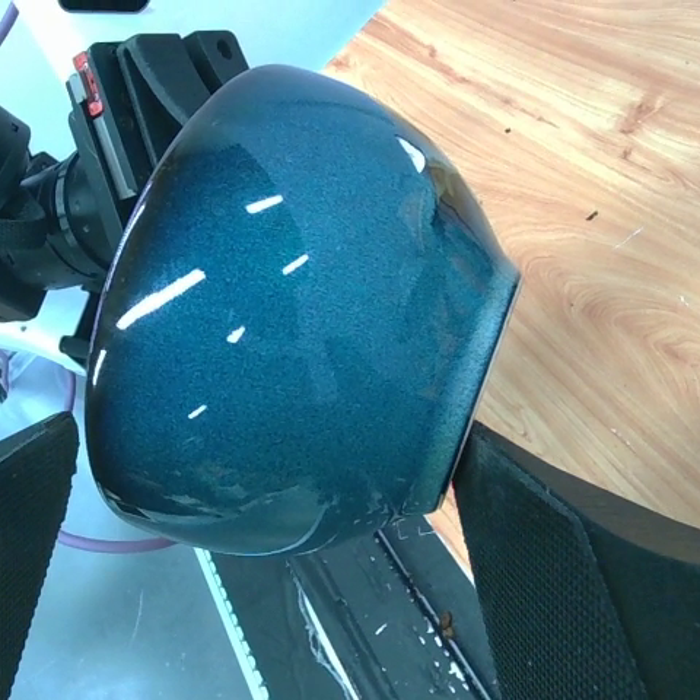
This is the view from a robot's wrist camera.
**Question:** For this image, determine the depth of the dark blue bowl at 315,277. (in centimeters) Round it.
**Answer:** Approximately 11 cm.

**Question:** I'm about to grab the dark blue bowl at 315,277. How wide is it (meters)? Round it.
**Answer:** roughly 0.07 m

